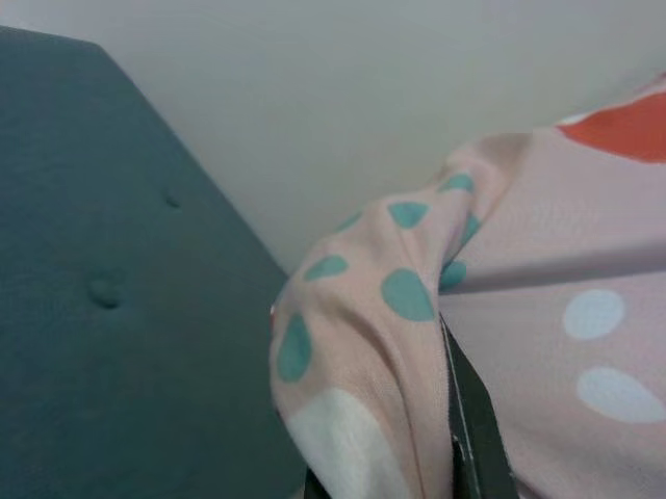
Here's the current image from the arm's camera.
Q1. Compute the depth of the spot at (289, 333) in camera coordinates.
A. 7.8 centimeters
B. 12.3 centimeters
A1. A.

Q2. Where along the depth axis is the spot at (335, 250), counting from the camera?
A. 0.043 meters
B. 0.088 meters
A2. B.

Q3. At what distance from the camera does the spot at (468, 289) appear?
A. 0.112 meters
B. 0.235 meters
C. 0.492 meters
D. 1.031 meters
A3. A.

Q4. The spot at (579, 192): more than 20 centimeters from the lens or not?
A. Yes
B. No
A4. B.

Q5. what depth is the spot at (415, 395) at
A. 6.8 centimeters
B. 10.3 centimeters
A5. A.

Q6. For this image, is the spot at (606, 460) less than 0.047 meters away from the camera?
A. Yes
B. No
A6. B.

